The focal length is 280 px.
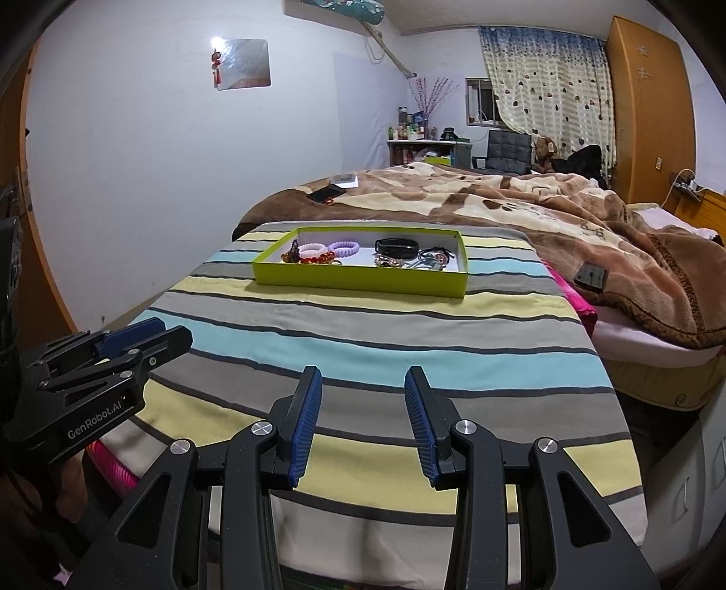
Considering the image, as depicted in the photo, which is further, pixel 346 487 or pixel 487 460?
pixel 346 487

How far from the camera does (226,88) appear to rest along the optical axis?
114.6 cm

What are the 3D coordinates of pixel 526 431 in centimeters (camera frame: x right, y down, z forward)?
(11.7, 9.0, 15.8)

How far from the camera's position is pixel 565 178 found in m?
1.064

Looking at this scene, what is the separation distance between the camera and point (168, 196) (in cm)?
118.3

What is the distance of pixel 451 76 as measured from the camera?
6.639 feet

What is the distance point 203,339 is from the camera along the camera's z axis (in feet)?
0.898

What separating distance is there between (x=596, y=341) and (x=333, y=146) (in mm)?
2171

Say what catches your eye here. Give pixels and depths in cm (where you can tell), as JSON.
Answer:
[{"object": "lime-green tray", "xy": [363, 280], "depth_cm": 32.6}, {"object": "brown patterned blanket", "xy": [545, 204], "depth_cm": 91.2}, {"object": "purple coil band", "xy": [344, 248]}, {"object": "black band", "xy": [396, 246]}]

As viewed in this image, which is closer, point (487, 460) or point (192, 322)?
point (487, 460)

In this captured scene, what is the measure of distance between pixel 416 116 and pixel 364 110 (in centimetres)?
73.6

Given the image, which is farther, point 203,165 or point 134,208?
point 203,165

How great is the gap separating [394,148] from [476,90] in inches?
43.50

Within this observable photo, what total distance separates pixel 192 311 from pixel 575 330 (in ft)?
1.527

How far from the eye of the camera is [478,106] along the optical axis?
81.99 inches

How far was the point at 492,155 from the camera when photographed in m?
2.146

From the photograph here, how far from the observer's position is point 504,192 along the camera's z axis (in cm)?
104.5

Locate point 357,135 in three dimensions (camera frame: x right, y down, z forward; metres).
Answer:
(-0.034, -1.478, 2.120)
